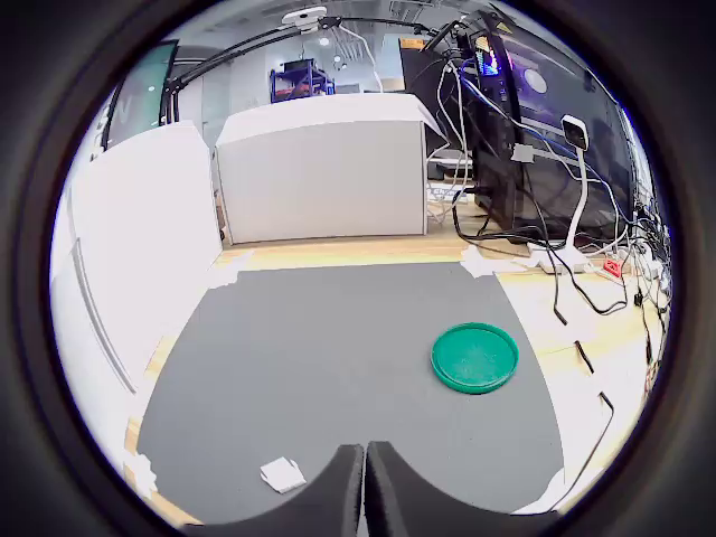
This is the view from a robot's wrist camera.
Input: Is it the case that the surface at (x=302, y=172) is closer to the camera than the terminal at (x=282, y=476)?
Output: No.
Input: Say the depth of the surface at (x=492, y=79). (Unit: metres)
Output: Roughly 0.355m.
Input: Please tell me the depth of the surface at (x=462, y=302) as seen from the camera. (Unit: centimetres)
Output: Somewhere near 34.0cm.
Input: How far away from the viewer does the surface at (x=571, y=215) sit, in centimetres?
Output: 42.5cm.
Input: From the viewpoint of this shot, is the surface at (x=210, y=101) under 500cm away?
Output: Yes.
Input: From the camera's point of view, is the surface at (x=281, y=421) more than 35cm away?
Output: No.
